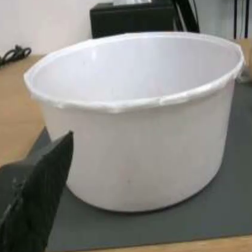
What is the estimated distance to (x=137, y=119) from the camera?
23.9 centimetres

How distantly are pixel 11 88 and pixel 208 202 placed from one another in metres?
0.490

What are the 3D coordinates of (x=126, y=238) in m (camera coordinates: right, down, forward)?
(0.001, 0.078, 0.269)

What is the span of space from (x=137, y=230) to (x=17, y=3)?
72.7 centimetres

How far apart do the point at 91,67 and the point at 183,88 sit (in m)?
0.127

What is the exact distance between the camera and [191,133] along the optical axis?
258mm

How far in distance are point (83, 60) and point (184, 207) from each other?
0.209 metres

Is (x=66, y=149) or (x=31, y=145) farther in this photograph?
(x=31, y=145)

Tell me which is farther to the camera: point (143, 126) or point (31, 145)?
point (31, 145)

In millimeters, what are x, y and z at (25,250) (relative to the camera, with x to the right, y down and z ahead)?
(-31, 29, 94)

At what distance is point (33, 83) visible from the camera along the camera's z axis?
31.5 cm

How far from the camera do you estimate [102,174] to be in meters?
0.268

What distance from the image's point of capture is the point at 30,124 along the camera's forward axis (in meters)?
0.488

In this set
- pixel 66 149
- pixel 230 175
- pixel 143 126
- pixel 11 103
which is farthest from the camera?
pixel 11 103

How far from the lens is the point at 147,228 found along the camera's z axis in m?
0.272

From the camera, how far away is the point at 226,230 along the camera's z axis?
0.258m

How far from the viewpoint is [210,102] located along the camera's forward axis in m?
0.259

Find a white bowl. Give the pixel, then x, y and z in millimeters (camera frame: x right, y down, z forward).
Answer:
(138,113), at (11, -7, 237)
